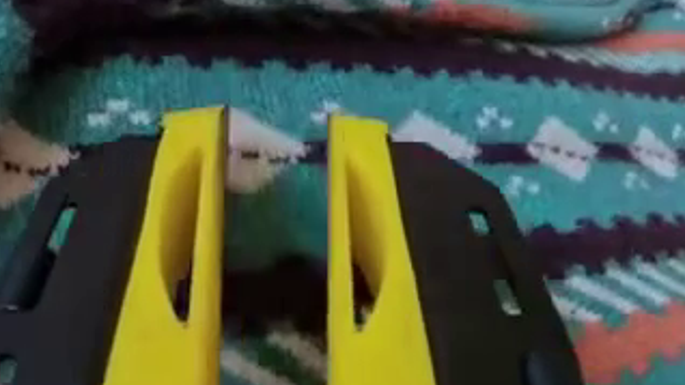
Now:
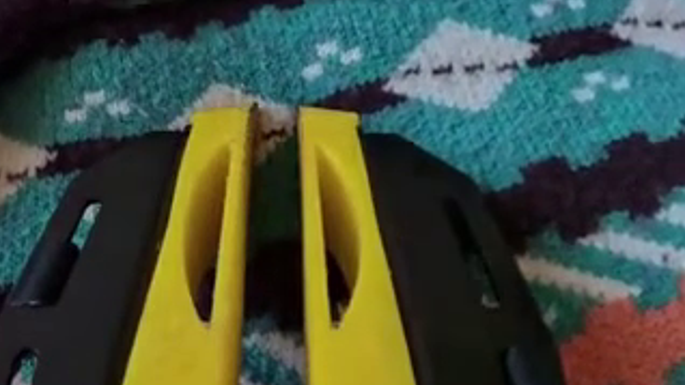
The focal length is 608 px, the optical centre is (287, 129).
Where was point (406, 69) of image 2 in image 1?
hidden
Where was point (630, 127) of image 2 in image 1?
[538, 231]
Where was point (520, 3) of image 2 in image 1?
[467, 122]
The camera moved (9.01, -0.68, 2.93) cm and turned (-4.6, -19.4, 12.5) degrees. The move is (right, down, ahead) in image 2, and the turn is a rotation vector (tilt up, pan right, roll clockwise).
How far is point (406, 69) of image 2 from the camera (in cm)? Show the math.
Same point in image 1: hidden, so can't triangulate
Estimated depth ~ 21.0 cm
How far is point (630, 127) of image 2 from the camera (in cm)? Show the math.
Same point in image 1: (538, 231)
Lens distortion: too large to triangulate
Estimated depth ~ 18.5 cm
